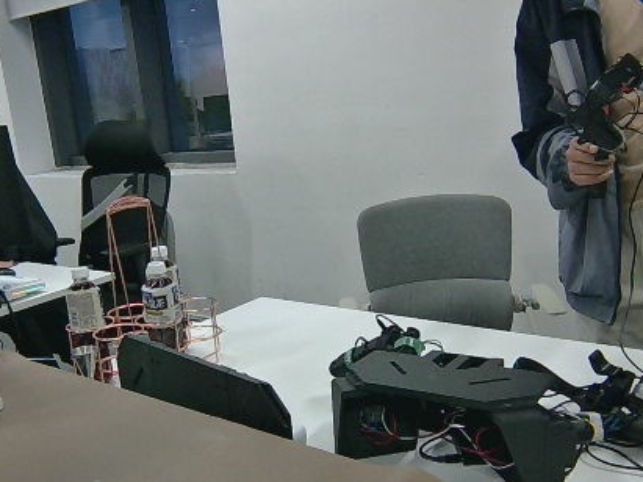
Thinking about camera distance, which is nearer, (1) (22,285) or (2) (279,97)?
(1) (22,285)

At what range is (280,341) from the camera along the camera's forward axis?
1.430m

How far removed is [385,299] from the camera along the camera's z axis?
214.1 centimetres

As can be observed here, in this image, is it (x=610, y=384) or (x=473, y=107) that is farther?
(x=473, y=107)

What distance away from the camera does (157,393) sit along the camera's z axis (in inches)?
40.91

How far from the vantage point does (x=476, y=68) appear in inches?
102.73

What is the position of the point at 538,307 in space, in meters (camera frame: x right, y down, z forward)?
(0.589, 0.182, 1.994)

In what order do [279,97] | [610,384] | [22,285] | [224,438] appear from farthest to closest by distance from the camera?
[279,97] > [22,285] > [610,384] > [224,438]

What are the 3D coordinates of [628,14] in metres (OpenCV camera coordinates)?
(0.542, -0.399, 1.342)

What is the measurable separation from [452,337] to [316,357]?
0.860ft

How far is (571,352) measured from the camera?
1248 mm

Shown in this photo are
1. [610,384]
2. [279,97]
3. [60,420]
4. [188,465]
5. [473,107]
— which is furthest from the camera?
[279,97]

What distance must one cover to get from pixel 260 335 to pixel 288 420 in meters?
0.647

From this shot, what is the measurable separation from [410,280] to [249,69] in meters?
1.473

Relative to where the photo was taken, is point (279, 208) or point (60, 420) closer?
point (60, 420)

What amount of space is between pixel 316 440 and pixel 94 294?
49.7 cm

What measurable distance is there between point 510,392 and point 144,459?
0.426 metres

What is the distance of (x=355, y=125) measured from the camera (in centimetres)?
294.5

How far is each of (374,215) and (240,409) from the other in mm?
1297

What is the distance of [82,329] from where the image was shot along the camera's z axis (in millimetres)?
1239

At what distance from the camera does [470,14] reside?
2.583 meters

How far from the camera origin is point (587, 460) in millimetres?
918

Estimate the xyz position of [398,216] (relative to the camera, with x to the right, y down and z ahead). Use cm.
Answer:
(22.3, -7.0, 213.8)
